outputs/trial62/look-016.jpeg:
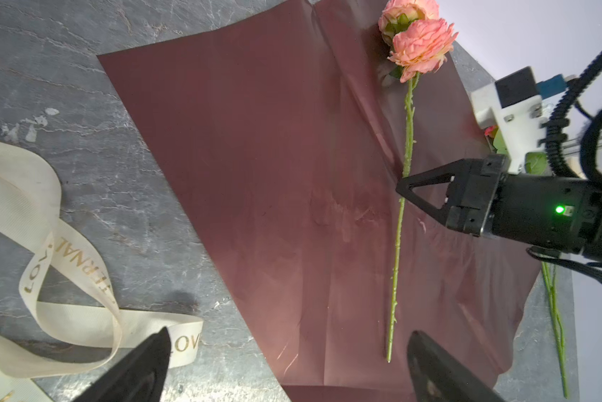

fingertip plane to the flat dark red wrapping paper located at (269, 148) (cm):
19.7
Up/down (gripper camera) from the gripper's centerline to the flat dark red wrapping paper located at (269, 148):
up
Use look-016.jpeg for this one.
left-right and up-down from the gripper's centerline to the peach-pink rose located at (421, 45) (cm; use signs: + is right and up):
(+17.1, +12.4)
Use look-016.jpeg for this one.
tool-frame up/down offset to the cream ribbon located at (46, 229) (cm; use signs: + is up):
+0.1
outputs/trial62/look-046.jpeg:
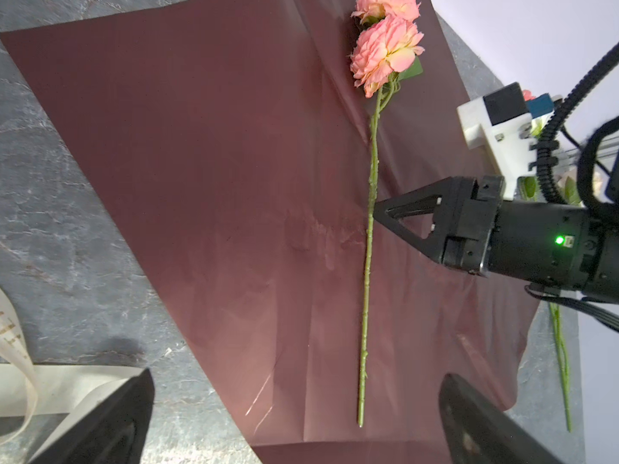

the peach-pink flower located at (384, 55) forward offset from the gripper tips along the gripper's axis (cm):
27.9
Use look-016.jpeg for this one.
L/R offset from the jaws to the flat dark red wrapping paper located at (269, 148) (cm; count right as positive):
-1.0
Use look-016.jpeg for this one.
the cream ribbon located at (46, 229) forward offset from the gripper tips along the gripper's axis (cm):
8.6
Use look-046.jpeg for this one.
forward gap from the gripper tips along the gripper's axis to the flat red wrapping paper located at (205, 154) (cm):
17.8
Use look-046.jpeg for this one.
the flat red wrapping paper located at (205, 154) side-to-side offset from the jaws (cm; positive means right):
-6.6
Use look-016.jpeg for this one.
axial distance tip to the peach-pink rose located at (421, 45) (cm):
27.7
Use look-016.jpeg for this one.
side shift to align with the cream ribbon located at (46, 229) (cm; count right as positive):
-16.4
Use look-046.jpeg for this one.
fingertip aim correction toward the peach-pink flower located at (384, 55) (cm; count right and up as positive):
(+10.4, +10.3)
